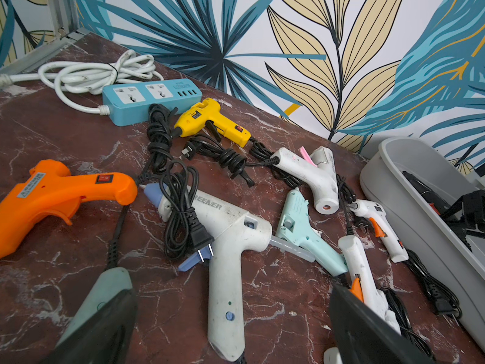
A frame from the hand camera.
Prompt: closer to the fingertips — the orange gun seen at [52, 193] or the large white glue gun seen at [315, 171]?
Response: The orange gun

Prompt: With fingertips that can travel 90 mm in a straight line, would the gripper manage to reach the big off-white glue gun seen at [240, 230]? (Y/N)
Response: N

